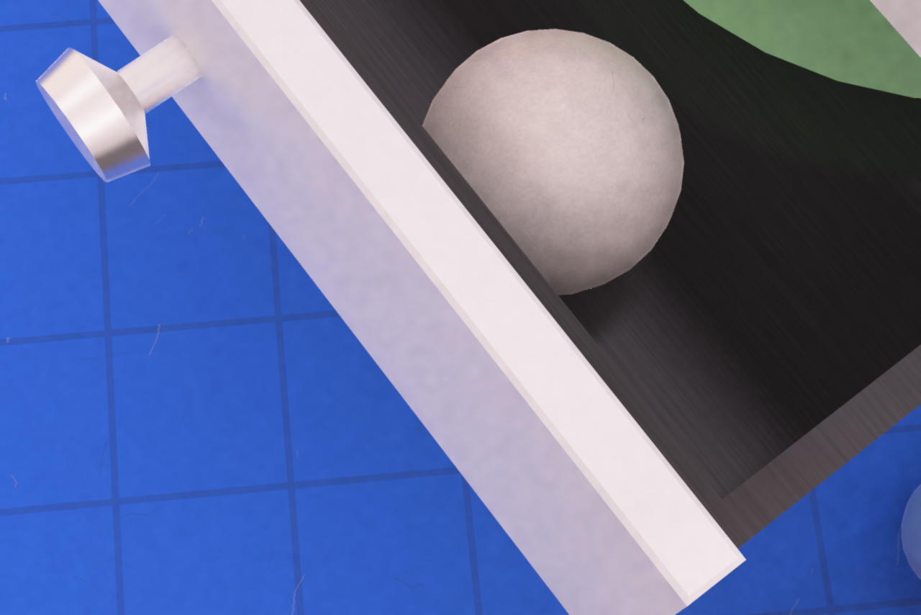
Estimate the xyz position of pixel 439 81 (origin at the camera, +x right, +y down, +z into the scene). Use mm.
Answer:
(-5, -53, 406)

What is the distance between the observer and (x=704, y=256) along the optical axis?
0.396 m

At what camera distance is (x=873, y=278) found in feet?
1.300

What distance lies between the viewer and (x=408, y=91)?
0.405m

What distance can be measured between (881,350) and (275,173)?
0.474ft

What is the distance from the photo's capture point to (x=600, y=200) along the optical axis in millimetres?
345

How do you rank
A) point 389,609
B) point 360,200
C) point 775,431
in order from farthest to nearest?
point 389,609 > point 775,431 > point 360,200

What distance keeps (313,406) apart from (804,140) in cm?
18.2

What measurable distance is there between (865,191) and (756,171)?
26 mm

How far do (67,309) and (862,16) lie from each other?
0.255 meters

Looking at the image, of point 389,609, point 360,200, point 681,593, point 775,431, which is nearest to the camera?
point 681,593

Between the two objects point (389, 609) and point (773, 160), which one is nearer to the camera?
point (773, 160)

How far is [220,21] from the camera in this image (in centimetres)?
29.8

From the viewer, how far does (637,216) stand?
35.1 centimetres

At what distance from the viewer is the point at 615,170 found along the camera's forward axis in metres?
0.345

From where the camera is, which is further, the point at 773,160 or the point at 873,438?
the point at 773,160

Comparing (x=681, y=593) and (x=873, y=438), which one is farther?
(x=873, y=438)

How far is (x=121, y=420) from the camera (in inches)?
20.29

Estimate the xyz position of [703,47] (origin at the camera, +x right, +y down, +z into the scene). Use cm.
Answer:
(5.8, -6.2, 41.1)

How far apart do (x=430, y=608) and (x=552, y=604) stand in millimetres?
36

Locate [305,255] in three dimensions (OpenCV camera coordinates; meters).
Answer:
(-0.034, -0.011, 0.379)

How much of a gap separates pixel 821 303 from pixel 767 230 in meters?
0.021

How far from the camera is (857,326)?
1.289 ft
